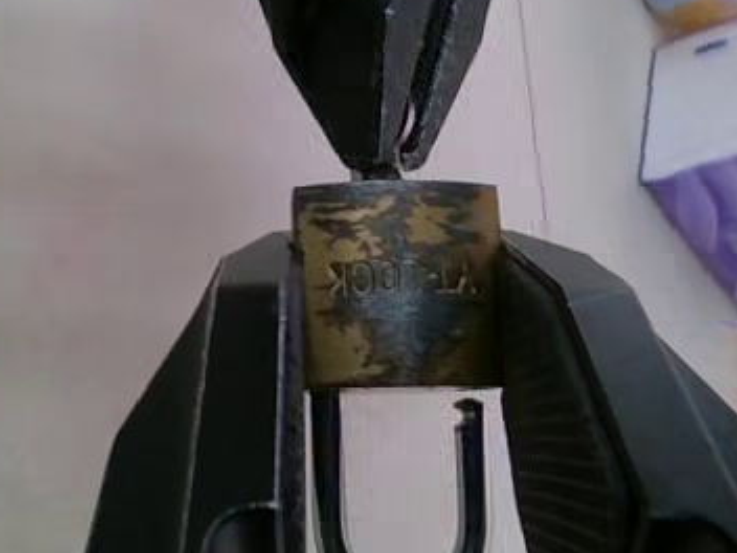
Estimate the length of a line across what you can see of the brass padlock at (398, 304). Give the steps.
Actual size ≈ 2.2 cm
Opposite edges: (397, 180), (399, 385)
Apparent size = √((399 - 397)² + (385 - 180)²) = 205 px
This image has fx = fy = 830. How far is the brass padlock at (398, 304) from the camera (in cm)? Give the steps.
Depth = focal length × actual size / apparent size = 830 × 2.2 / 205 = 8.9 cm
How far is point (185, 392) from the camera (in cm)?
6.8
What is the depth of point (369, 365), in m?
0.09
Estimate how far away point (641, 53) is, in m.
0.39
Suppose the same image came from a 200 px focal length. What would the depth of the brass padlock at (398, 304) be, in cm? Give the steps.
Depth = focal length × actual size / apparent size = 200 × 2.2 / 205 = 2.1 cm
